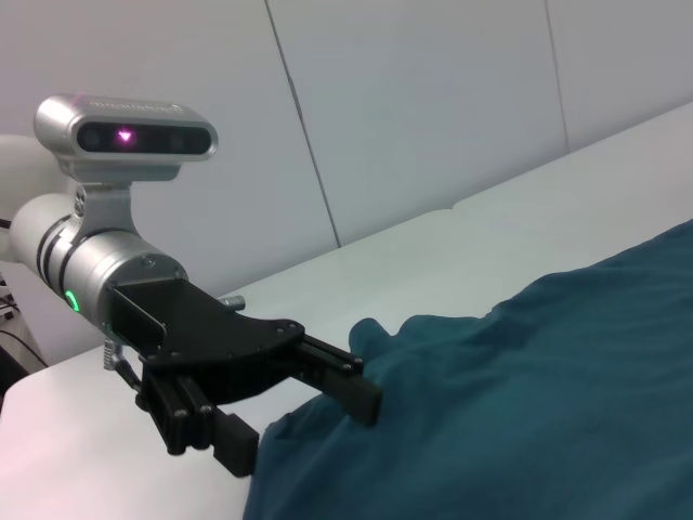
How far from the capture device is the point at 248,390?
1.082 feet

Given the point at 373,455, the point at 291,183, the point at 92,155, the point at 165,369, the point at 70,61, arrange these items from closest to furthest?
1. the point at 165,369
2. the point at 92,155
3. the point at 373,455
4. the point at 70,61
5. the point at 291,183

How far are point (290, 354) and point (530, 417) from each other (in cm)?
17.6

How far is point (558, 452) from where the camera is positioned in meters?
0.396

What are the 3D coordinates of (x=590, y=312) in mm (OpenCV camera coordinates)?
(188, 39, 522)

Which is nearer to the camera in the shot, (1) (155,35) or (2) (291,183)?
(1) (155,35)

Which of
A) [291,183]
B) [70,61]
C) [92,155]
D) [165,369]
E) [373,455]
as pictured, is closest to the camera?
[165,369]

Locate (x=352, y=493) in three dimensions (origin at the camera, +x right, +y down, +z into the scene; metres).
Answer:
(0.000, 0.143, 0.409)

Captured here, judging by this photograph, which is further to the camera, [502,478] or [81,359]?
[81,359]

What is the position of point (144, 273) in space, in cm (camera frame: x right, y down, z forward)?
(-11.9, 0.6, 37.8)

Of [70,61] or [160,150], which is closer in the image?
[160,150]

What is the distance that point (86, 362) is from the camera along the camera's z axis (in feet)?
2.517

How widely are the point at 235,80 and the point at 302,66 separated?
8.7cm

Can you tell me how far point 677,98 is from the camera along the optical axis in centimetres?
104.1

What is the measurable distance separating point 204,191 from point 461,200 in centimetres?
35.1

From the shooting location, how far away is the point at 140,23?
745 millimetres

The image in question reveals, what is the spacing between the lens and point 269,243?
0.877 m

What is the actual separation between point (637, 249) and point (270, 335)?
0.422 m

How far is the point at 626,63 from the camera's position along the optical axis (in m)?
0.990

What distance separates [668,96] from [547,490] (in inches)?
33.80

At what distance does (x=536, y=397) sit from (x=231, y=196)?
0.514m

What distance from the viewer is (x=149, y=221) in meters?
0.815

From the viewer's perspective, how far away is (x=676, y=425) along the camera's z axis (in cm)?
39.4
